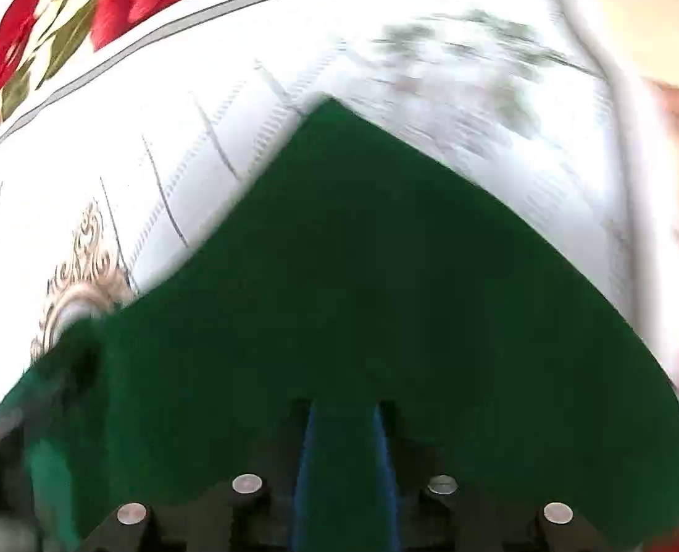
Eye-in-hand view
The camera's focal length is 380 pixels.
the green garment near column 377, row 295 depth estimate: 0.165m
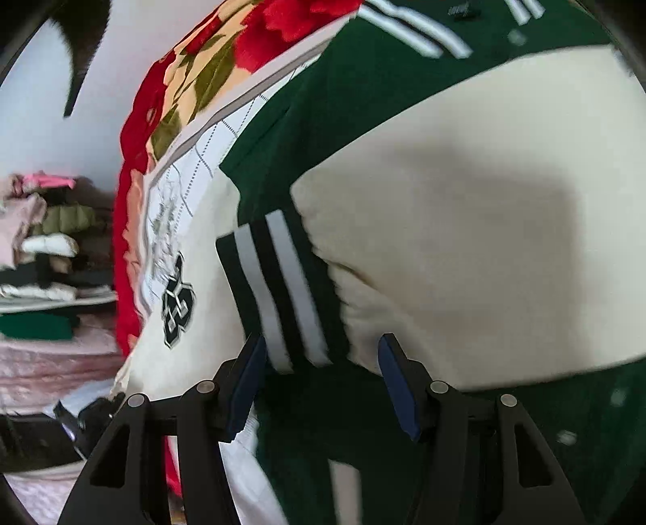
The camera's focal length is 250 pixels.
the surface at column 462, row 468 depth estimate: 0.040m
